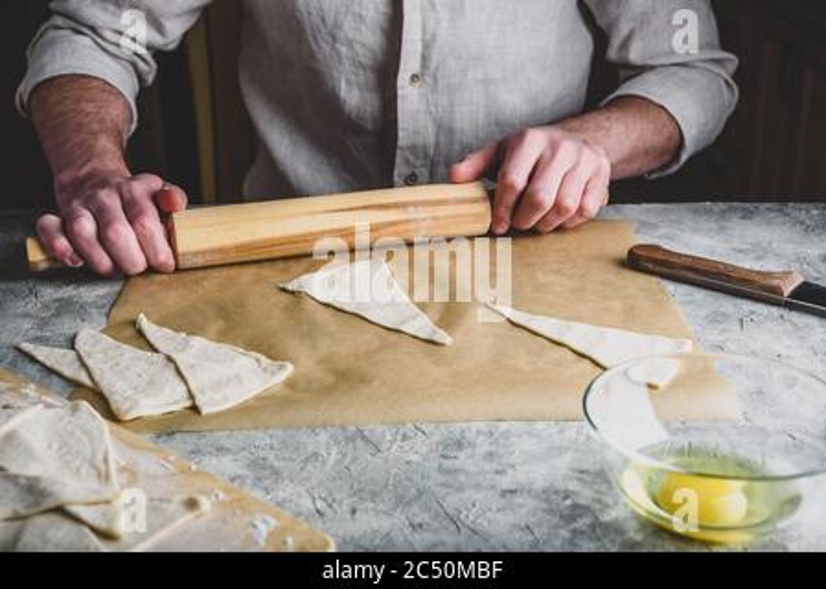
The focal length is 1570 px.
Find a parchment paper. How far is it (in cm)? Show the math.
Pixel: (396, 359)
Edges: (76, 392), (688, 332)
Apparent size = sqrt((688 - 76)^2 + (392 - 332)^2) = 615 px
Physical size: about 36.6 cm
Distance = focal length * physical size / apparent size = 1570 * 36.6 / 615 = 93.4 cm
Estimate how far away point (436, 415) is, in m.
0.86
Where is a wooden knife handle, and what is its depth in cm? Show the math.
Pixel: (712, 273)
Edges: (628, 256), (793, 289)
Apparent size = sqrt((793 - 628)^2 + (289 - 256)^2) = 168 px
Physical size: about 10.7 cm
Distance = focal length * physical size / apparent size = 1570 * 10.7 / 168 = 100.0 cm
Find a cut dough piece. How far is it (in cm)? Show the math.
Pixel: (596, 339)
Edges: (488, 306), (690, 350)
Apparent size = sqrt((690 - 488)^2 + (350 - 306)^2) = 207 px
Physical size: about 12.2 cm
Distance = focal length * physical size / apparent size = 1570 * 12.2 / 207 = 92.5 cm
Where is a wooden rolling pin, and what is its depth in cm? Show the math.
Pixel: (313, 223)
Edges: (30, 256), (490, 205)
Apparent size = sqrt((490 - 30)^2 + (256 - 205)^2) = 463 px
Physical size: about 30.8 cm
Distance = focal length * physical size / apparent size = 1570 * 30.8 / 463 = 104.4 cm
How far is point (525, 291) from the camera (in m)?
1.00
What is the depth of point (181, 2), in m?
1.26
